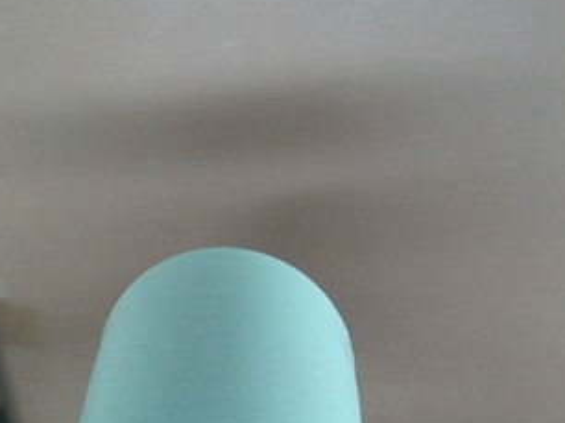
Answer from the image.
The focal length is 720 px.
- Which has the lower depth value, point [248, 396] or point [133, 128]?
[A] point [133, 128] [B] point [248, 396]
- [B] point [248, 396]
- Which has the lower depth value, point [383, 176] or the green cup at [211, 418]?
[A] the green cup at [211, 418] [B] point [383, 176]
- [A] the green cup at [211, 418]
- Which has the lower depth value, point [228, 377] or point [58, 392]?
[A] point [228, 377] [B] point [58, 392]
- [A] point [228, 377]
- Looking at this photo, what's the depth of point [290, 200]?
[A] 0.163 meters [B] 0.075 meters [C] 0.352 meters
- [C] 0.352 meters
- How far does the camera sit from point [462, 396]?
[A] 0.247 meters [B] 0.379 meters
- [B] 0.379 meters
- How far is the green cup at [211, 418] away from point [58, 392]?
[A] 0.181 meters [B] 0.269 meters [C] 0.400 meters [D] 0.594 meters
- [B] 0.269 meters
